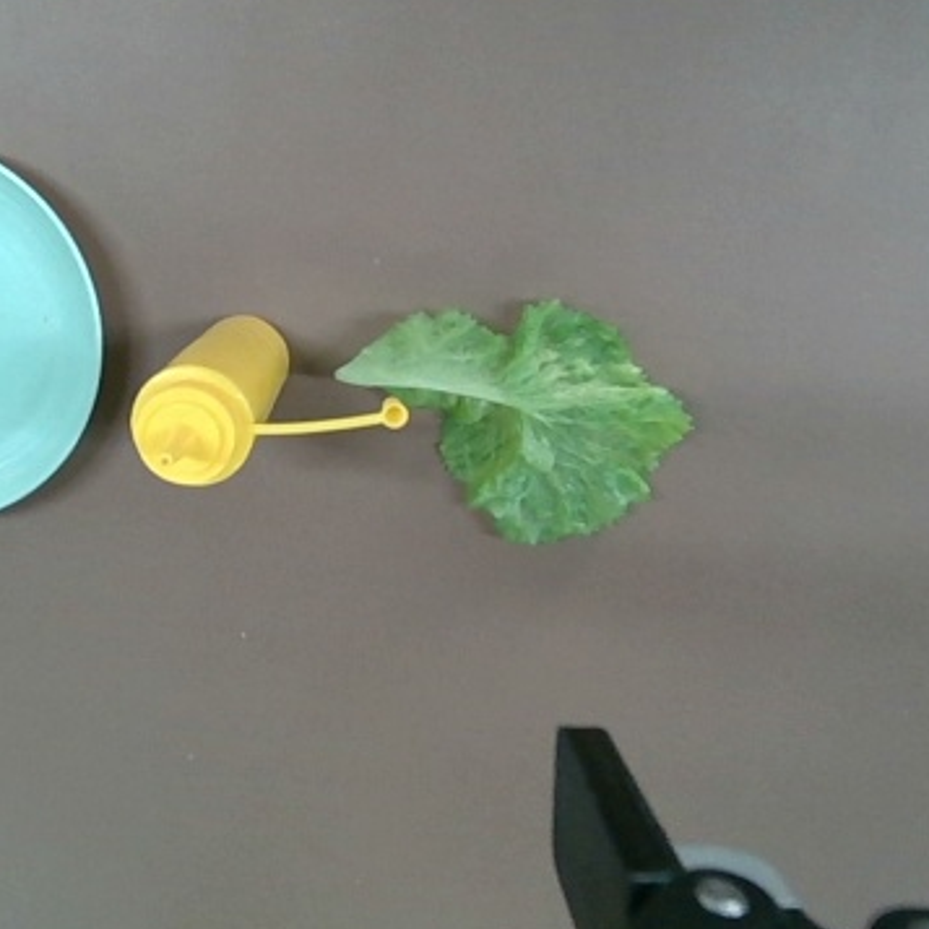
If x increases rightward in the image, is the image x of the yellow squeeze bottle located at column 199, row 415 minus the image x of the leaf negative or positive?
Negative
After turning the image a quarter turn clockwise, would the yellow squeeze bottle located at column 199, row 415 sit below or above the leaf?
Above
